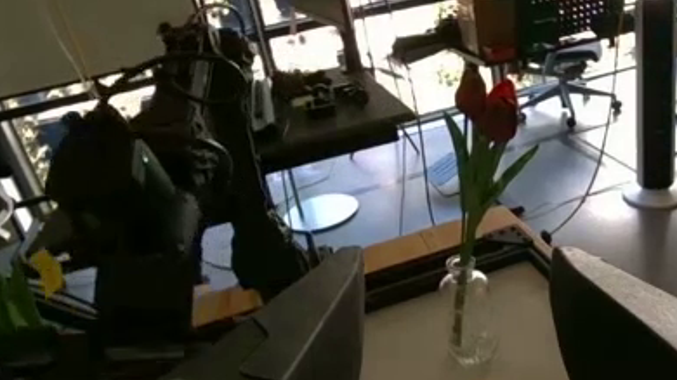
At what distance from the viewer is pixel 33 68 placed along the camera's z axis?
308.6 centimetres

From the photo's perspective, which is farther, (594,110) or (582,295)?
(594,110)

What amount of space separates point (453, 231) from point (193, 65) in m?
0.517

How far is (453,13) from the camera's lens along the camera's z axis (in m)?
2.658

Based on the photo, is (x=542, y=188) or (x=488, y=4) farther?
(x=542, y=188)

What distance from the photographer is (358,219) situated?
2967mm

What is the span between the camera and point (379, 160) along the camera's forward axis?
3.635m

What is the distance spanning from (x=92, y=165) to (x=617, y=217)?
2.465m

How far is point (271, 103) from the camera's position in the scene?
134.1cm

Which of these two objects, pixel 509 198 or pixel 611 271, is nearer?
pixel 611 271

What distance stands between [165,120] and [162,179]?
0.367ft

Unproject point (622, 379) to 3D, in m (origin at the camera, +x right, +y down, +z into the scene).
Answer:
(0.039, 0.026, 0.074)

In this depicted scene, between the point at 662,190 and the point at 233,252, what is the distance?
2.394 metres

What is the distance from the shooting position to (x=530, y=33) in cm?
229.1

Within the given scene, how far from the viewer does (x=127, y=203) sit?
0.394m

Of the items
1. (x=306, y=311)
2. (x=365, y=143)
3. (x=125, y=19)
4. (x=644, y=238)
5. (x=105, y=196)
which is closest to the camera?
(x=306, y=311)

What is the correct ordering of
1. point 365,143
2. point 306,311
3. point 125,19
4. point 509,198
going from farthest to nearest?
point 125,19 → point 509,198 → point 365,143 → point 306,311

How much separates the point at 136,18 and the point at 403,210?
1.749 m

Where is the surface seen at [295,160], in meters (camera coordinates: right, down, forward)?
(-0.080, -0.059, 1.140)

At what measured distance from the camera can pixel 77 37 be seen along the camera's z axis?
307.9 cm

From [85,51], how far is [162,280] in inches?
120.64

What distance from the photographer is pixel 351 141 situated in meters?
1.153

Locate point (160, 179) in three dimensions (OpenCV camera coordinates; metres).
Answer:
(-0.124, -0.008, 0.420)
